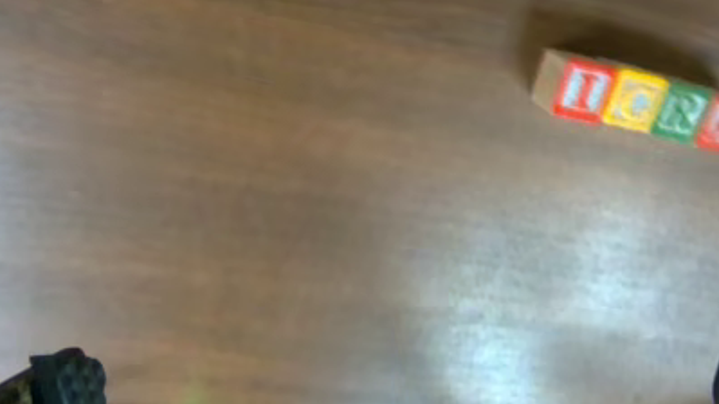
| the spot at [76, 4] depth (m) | 0.285 |
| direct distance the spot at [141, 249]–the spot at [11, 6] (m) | 0.144 |
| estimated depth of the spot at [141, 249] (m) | 0.349 |
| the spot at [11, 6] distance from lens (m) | 0.282 |
